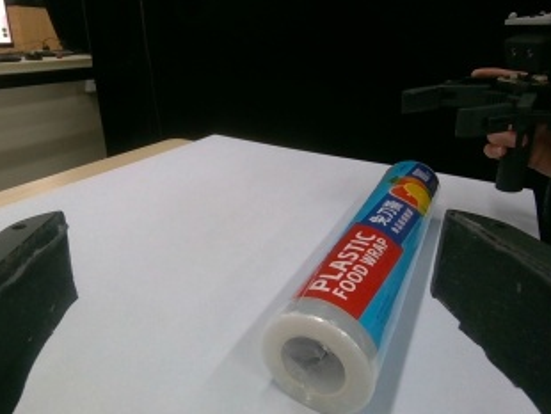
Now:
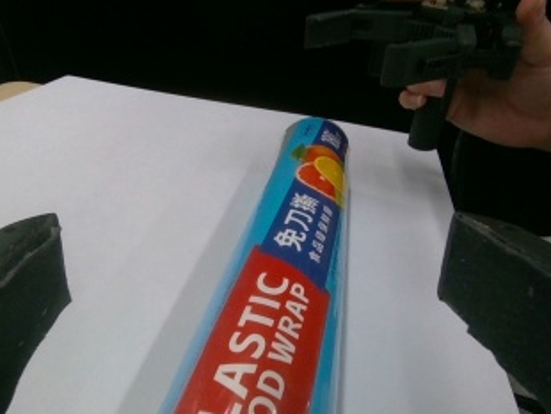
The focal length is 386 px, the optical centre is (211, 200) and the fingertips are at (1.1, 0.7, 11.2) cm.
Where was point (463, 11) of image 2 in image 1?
[528, 83]
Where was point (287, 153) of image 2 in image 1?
[384, 181]
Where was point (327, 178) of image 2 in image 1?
[413, 195]
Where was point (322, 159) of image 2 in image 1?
[411, 184]
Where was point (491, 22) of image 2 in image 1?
out of view
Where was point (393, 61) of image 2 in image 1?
[463, 119]
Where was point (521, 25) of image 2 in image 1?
out of view
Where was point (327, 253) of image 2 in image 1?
[403, 234]
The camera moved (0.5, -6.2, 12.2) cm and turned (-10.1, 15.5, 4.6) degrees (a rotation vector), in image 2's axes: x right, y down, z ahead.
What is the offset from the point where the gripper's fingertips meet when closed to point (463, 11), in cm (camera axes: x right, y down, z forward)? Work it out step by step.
Same point in image 1: (528, 83)
Lens distortion: small
Corrected for the turn = (528, 83) rotated by (10.1, -15.5, -4.6) degrees = (386, 10)
Disparity in x = 386 − 463 = -77 px
Pixels from centre = 386 − 211 = 175 px
Depth = (focal length × move right − pixels from centre × move ahead) / disparity = (386 × 0.5 − 175 × 12.2) / (-77) = (193 − 2135) / (-77) = -1942 / (-77) = 25.2 cm
Right of the camera ≈ 16.6 cm
Down from the camera ≈ -12.5 cm
Offset = (right, down, depth) − fingertips = (16.6, -12.5, 25.2) − (1.1, 0.7, 11.2) = (15.5, -13.2, 14.0) cm
Is that point where the fingertips would close? no
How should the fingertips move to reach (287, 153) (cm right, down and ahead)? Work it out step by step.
Same point in image 1: (384, 181)
Lens distortion: small
Corrected for the turn = (384, 181) rotated by (10.1, -15.5, -4.6) degrees = (268, 106)
Disparity in y = 106 − 153 = -47 px
Pixels from centre = 106 − 200 = -94 px
Depth = (focal length × move down − pixels from centre × move ahead) / disparity = (386 × (-6.2) − (-94) × 12.2) / (-47) = (-2393.2 − (-1146.8)) / (-47) = -1246.4 / (-47) = 26.5 cm
Right of the camera = (x − centre x) × depth / focal length = (287 − 211) × 26.5 / 386 = 5.2 cm
Down from the camera = (y − centre y) × depth / focal length = (153 − 200) × 26.5 / 386 = -3.2 cm
Offset = (right, down, depth) − fingertips = (5.2, -3.2, 26.5) − (1.1, 0.7, 11.2) = (4.1, -3.9, 15.3) cm
Is that point where the fingertips would close? no
